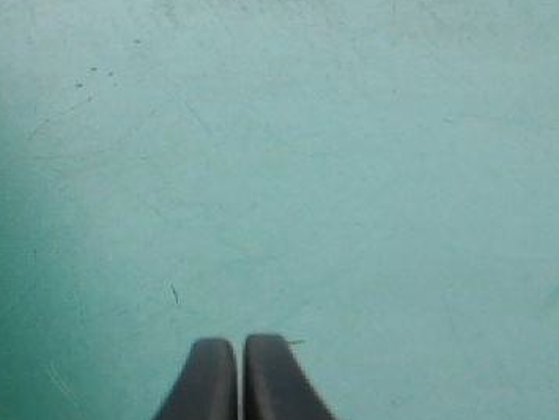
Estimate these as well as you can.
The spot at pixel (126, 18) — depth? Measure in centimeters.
38.9 cm

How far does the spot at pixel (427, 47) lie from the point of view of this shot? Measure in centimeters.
37.2 cm

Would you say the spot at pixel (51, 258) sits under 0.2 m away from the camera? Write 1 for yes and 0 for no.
0

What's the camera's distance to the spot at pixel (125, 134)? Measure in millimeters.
341 mm

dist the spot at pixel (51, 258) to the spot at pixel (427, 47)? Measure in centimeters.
19.9 cm

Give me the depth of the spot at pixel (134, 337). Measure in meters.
0.282 m

